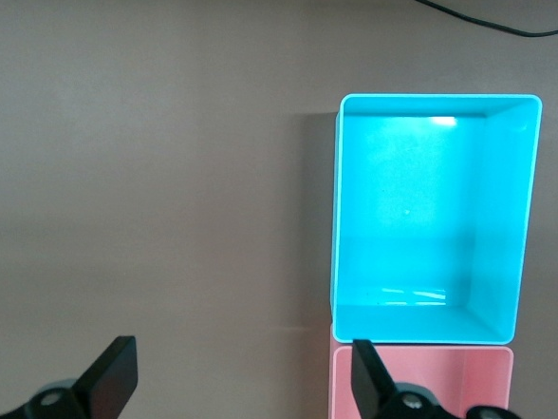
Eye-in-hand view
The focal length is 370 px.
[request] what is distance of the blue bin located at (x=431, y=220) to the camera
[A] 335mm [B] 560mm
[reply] B
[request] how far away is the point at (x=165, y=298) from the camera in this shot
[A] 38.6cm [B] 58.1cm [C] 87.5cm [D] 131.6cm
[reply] B
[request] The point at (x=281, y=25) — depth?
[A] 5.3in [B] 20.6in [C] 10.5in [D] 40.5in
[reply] B
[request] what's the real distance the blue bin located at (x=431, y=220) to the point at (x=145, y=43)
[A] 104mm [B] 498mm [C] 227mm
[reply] B
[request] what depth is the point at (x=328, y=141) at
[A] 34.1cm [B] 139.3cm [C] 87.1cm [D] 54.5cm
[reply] D
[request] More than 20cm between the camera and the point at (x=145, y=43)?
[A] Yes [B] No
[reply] A
